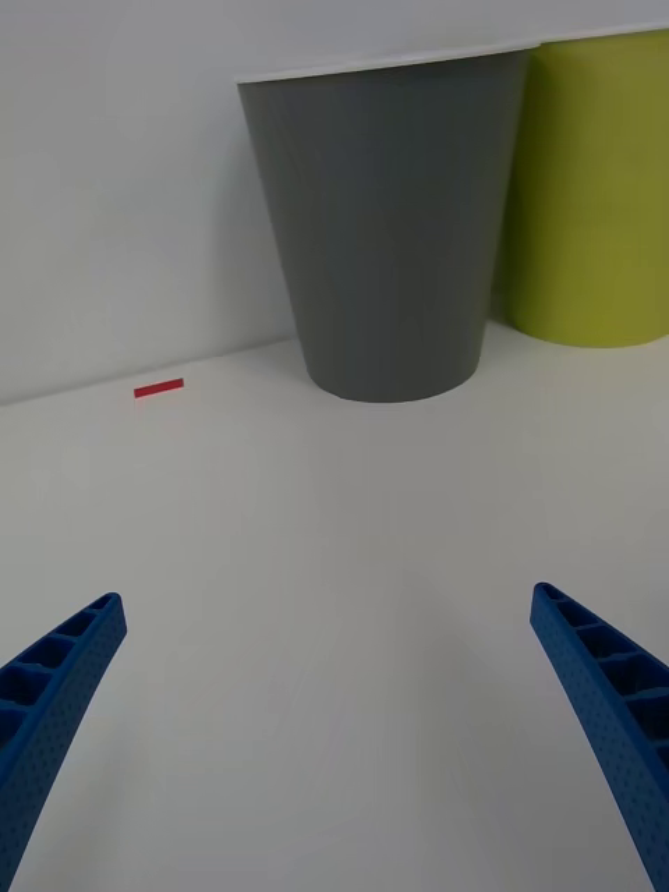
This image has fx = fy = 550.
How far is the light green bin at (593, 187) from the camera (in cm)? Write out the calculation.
Physical size ≈ 22.6 cm
Edges: (580, 41), (580, 346)
Size in pixels = 346 - 41 = 305 px
Depth = focal length × physical size / size in pixels = 550 × 22.6 / 305 = 40.8 cm
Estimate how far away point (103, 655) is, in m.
0.126
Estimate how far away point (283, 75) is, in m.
0.309
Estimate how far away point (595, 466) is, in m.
0.352
